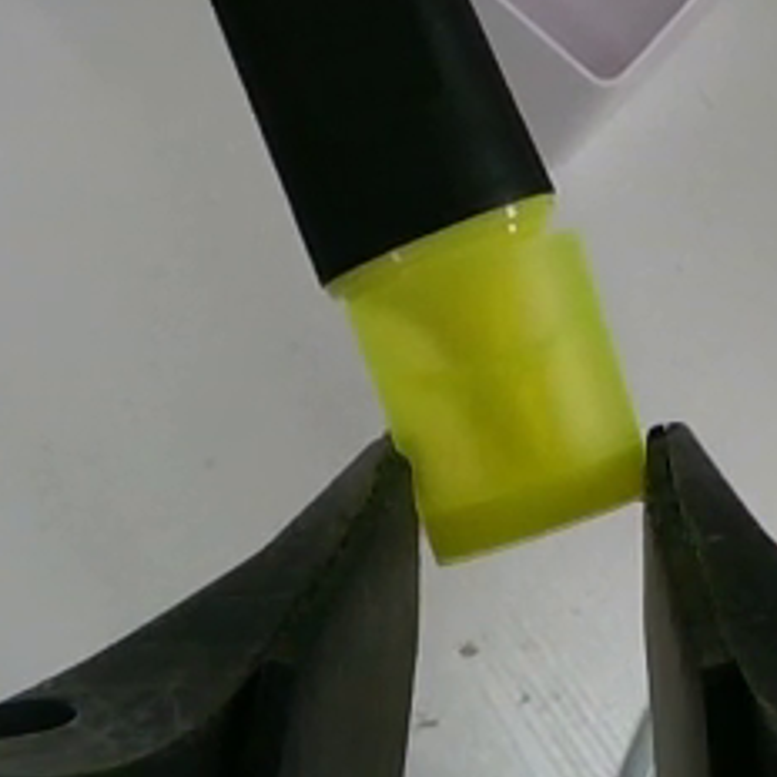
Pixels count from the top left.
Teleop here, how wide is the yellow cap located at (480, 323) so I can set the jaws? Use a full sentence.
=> For the yellow cap located at (480, 323), the width is 1.0 inches.
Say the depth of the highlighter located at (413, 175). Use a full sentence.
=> The estimated depth of the highlighter located at (413, 175) from the camera is 5.5 inches.
